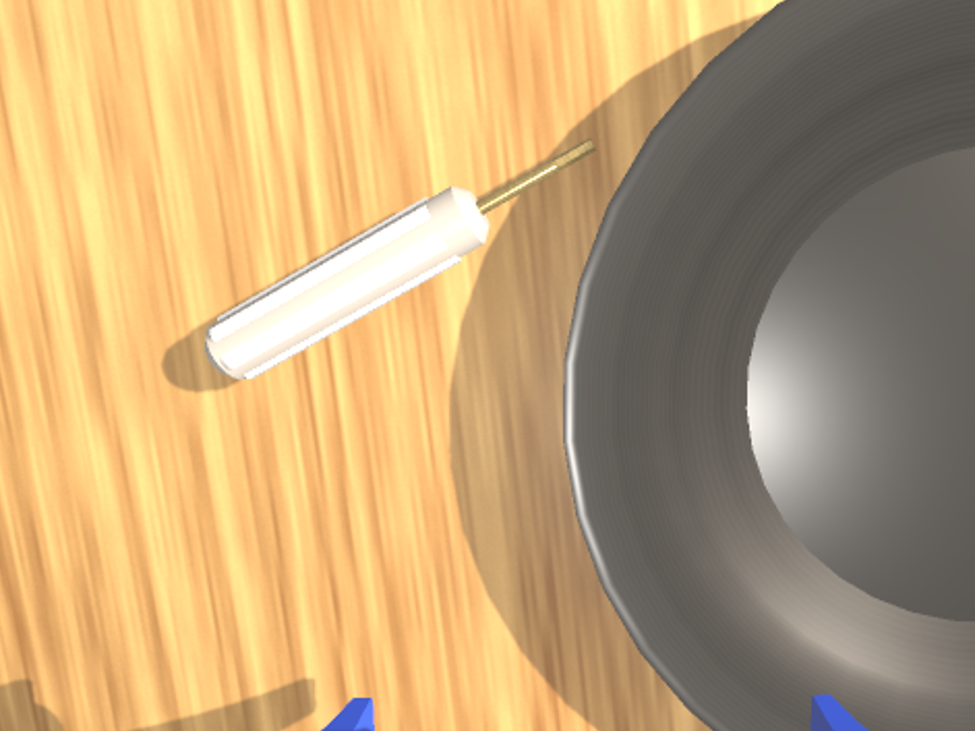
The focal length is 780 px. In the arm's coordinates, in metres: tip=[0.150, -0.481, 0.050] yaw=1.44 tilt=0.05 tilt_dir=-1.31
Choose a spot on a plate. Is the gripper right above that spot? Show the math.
Plate: at (934, 363)
Going straight down, the gripper lands at: (600, 552)
Gap right in the picture ≈ 0.080 m
Gap up in the picture ≈ 0.040 m
Picture right, in the arm's axes = (cos(yaw), sin(yaw)) = (cos(1.44), sin(1.44)) = (0.130, 0.991)
Picture up, in the arm's axes = (-sin(yaw), cos(yaw)) = (-0.991, 0.130)
Move = gap right * picture right + gap up * picture up = 0.080 * (0.130, 0.991) + 0.040 * (-0.991, 0.130) = (-0.029, 0.084) m
Target = tip + move = (0.150, -0.481) + (-0.029, 0.084) = (0.121, -0.397) m
Distance to move = sqrt((-0.029)^2 + 0.084^2) = 0.089 m
Lined up (within 0.02 m)? 0.089 >= 0.02, so no
